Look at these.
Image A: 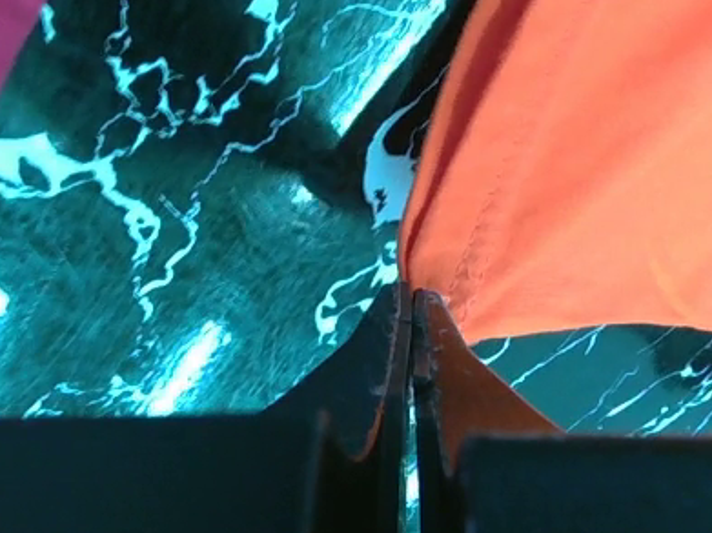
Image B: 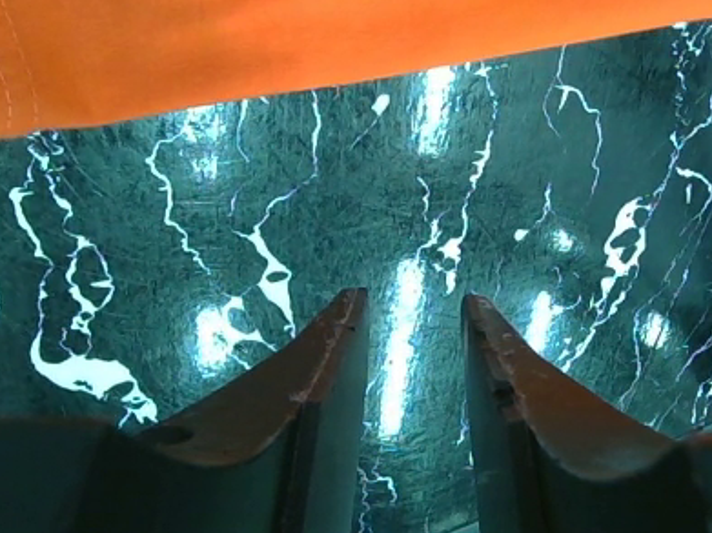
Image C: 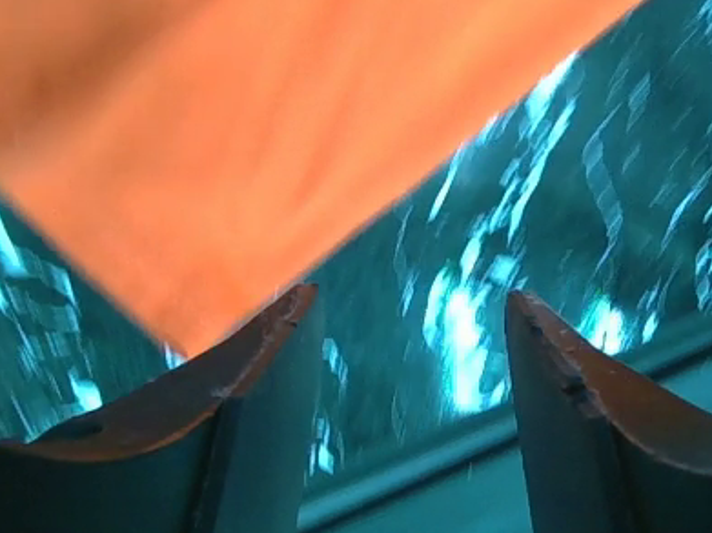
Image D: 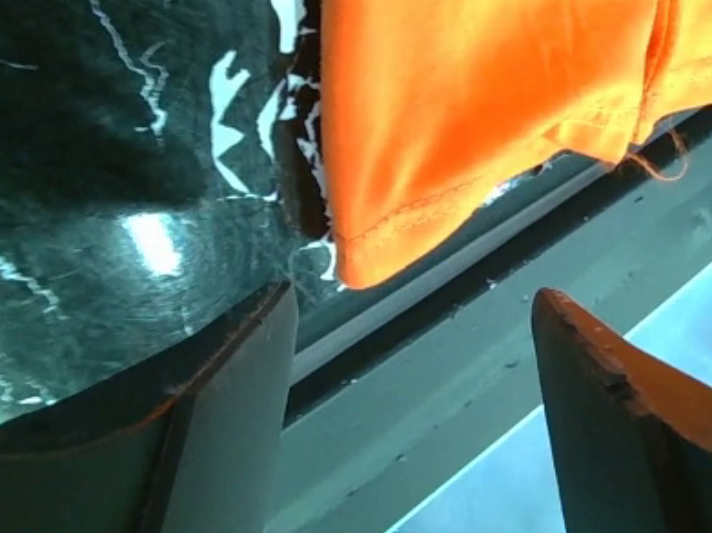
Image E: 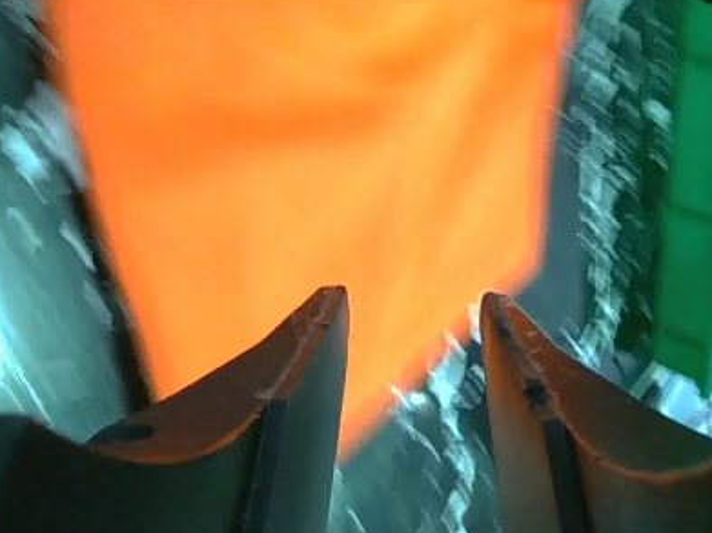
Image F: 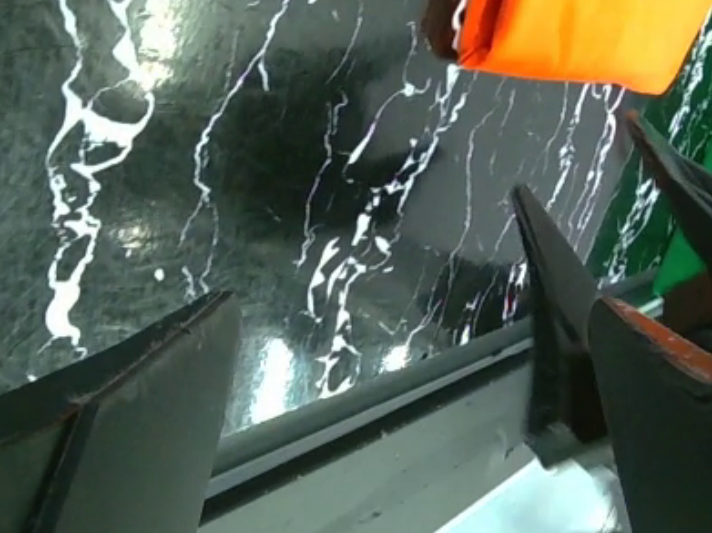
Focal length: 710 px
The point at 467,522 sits 553 millimetres from the camera.
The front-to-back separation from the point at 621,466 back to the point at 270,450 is 206 millimetres.
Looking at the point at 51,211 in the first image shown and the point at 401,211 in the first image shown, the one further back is the point at 401,211 in the first image shown.
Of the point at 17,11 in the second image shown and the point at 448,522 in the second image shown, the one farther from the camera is the point at 448,522 in the second image shown.
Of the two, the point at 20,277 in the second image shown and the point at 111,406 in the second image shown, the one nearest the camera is the point at 20,277 in the second image shown.
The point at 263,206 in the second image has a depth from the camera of 216 millimetres.
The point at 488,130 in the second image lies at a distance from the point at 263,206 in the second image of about 79 millimetres.
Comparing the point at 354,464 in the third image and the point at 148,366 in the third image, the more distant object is the point at 354,464 in the third image.
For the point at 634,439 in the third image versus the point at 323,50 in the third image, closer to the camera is the point at 634,439 in the third image.
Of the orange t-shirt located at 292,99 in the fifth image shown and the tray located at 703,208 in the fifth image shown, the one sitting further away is the tray.
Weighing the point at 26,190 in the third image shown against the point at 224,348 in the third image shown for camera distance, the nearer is the point at 224,348 in the third image shown.
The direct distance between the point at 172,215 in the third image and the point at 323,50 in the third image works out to 73 millimetres.
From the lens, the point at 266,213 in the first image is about 158 millimetres away.
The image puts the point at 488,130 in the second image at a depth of 232 millimetres.
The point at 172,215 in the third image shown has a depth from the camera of 236 millimetres.
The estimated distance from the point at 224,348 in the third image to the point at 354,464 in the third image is 245 millimetres.
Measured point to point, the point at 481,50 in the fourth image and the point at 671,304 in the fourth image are 295 millimetres apart.
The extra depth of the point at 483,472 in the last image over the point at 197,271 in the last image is 284 millimetres.
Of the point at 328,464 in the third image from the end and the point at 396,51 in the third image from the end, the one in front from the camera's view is the point at 396,51 in the third image from the end.
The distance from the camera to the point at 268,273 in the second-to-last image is 233 millimetres.
